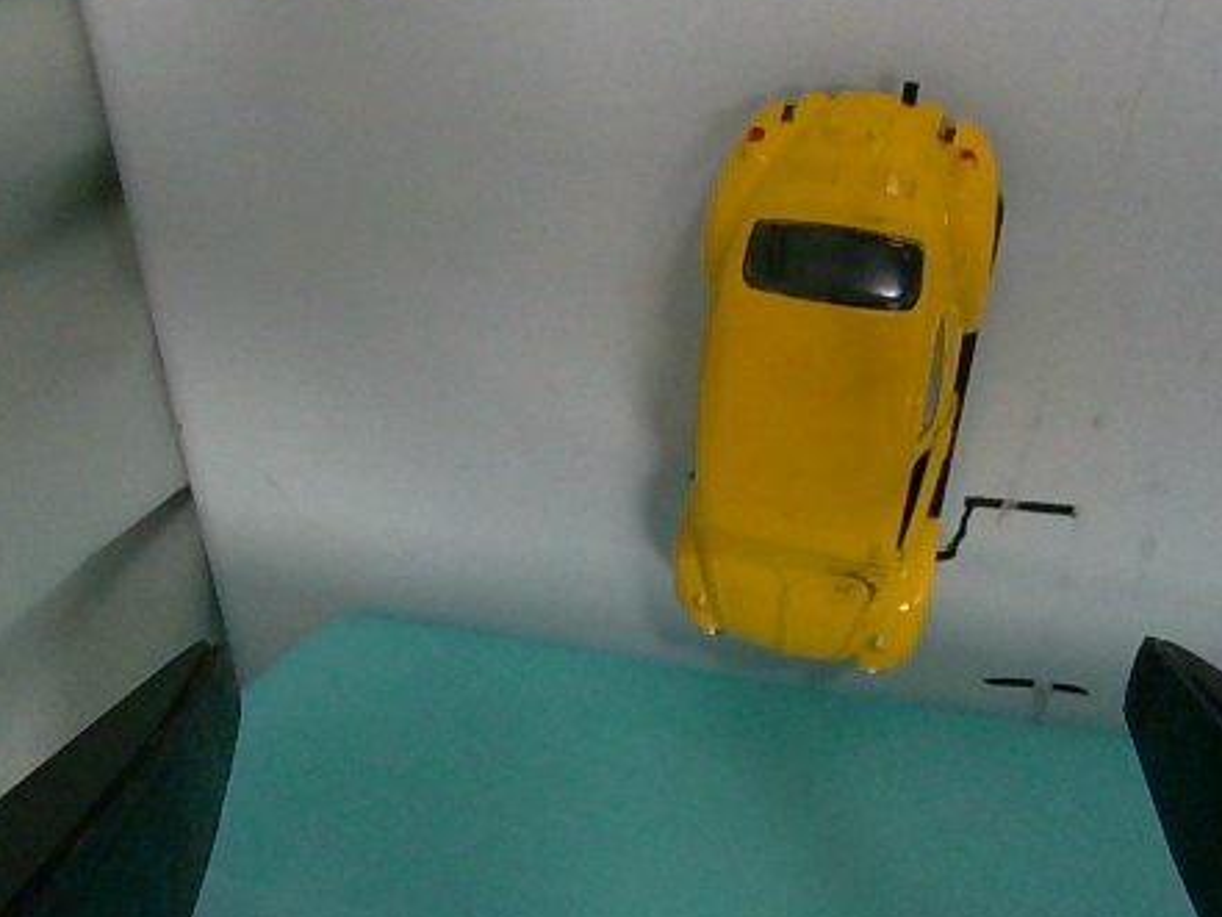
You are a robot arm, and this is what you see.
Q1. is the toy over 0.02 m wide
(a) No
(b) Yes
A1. b

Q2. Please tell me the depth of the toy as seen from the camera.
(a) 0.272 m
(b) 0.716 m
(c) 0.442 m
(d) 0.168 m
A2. d

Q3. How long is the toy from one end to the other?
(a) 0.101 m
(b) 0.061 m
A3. a

